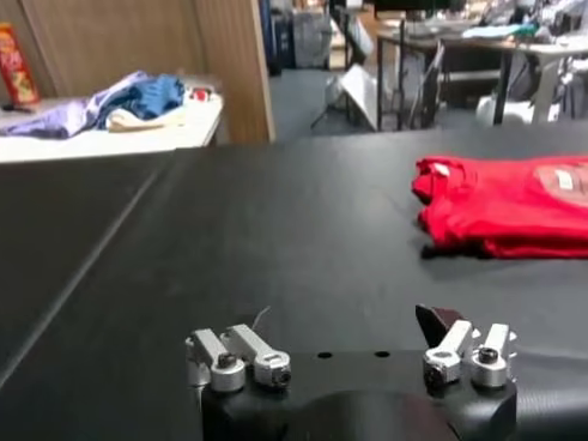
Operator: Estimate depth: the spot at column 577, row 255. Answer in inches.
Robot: Around 14.1 in.
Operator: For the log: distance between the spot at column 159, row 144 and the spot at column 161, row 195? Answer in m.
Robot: About 0.263 m.
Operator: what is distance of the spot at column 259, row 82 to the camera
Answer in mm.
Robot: It's 1093 mm away.
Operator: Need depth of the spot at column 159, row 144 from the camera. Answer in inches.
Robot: Approximately 31.0 in.
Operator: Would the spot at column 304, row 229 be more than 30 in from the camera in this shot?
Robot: No
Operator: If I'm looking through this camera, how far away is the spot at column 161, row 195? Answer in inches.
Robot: Depth: 22.1 in.
